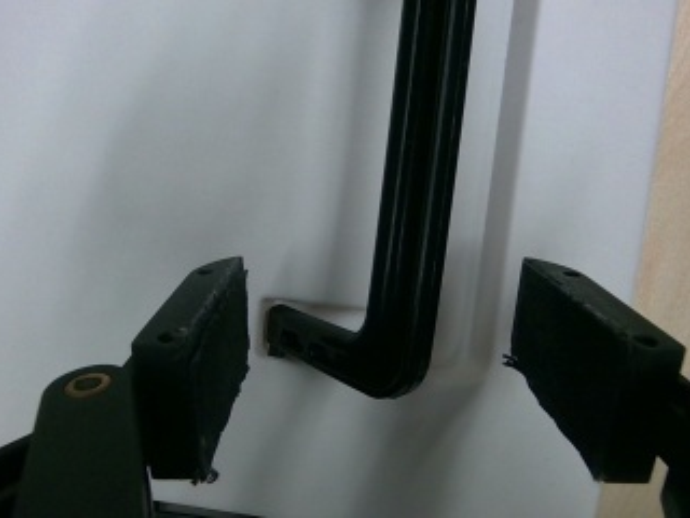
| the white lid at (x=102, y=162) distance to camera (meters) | 0.12 |
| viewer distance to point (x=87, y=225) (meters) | 0.12 |
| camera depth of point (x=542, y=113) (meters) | 0.12 |
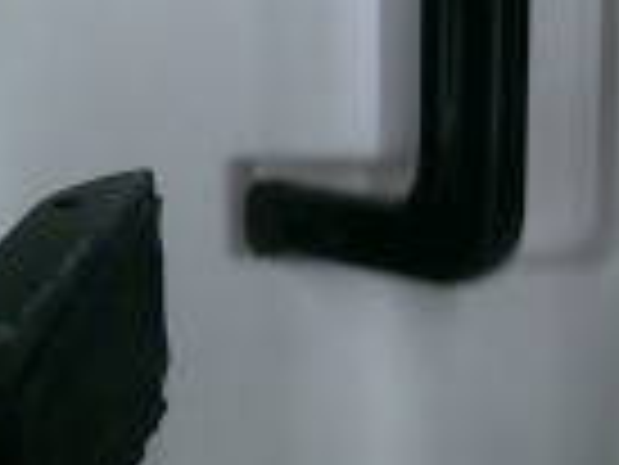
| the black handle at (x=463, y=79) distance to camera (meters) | 0.13 |
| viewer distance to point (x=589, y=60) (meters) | 0.14 |
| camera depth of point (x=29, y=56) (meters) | 0.16 |
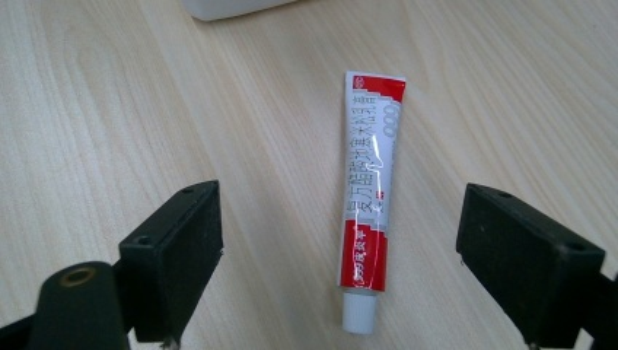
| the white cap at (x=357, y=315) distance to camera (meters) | 0.13 |
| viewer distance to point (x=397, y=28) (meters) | 0.20 |
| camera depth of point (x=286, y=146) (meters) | 0.17 |
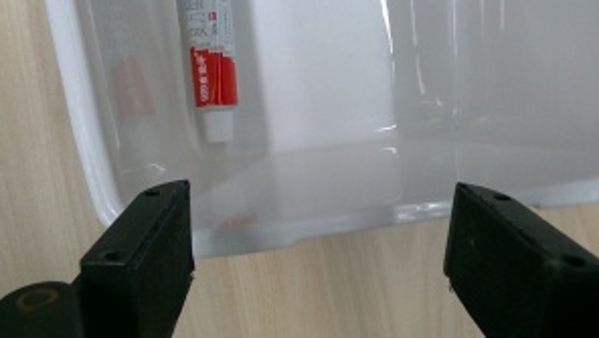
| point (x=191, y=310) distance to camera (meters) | 0.26 |
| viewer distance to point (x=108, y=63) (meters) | 0.23 |
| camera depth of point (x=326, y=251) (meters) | 0.26 |
